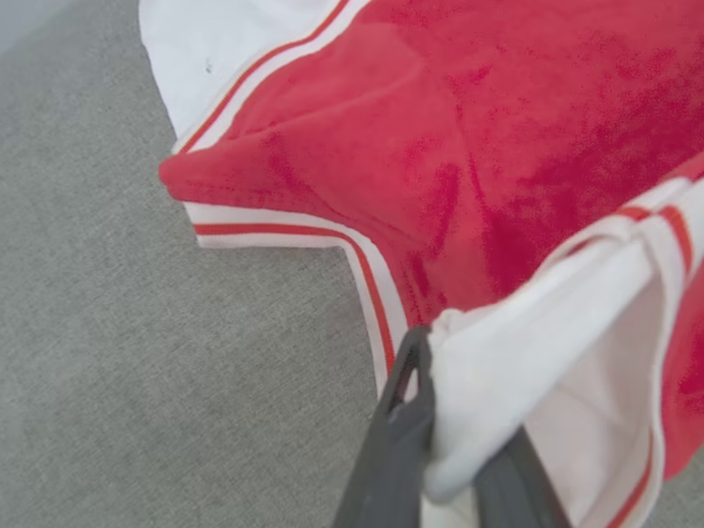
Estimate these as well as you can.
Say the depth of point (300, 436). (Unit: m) about 0.209 m
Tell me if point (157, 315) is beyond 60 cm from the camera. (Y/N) N
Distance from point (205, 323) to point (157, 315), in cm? about 2.7 cm
